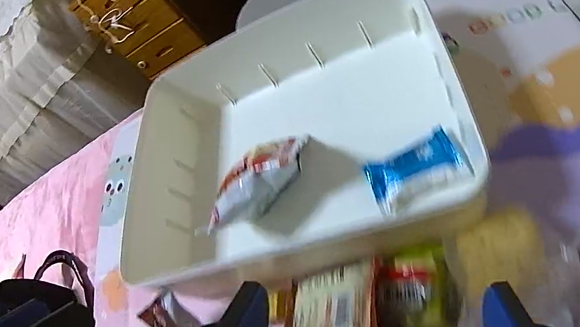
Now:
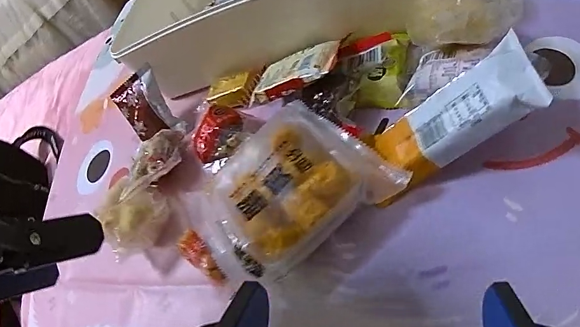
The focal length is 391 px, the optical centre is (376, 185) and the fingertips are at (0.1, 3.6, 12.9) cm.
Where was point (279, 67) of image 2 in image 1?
[311, 301]
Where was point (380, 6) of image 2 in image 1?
[413, 235]
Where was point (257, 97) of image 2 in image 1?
out of view
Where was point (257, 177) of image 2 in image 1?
out of view
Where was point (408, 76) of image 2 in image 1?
[452, 312]
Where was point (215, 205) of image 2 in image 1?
out of view
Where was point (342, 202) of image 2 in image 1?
out of view
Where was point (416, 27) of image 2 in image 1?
[455, 256]
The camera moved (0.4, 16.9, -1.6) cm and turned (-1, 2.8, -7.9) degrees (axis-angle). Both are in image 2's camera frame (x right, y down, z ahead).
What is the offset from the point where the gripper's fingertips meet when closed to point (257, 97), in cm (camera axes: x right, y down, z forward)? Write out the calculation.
Same point in image 1: out of view, so can't triangulate
Depth by eye ≈ 28.0 cm
Right of the camera ≈ -8.9 cm
Down from the camera ≈ -6.6 cm
Offset = (right, down, depth) − fingertips = (-8.9, -6.6, 28.0) − (0.1, 3.6, 12.9) = (-9.0, -10.2, 15.1) cm
Between the fingers? no
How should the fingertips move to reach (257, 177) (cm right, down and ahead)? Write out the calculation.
Same point in image 1: out of view, so can't triangulate
Depth by eye ≈ 23.7 cm
Right of the camera ≈ -7.4 cm
Down from the camera ≈ -0.5 cm
Offset = (right, down, depth) − fingertips = (-7.4, -0.5, 23.7) − (0.1, 3.6, 12.9) = (-7.5, -4.1, 10.8) cm
Between the fingers? no
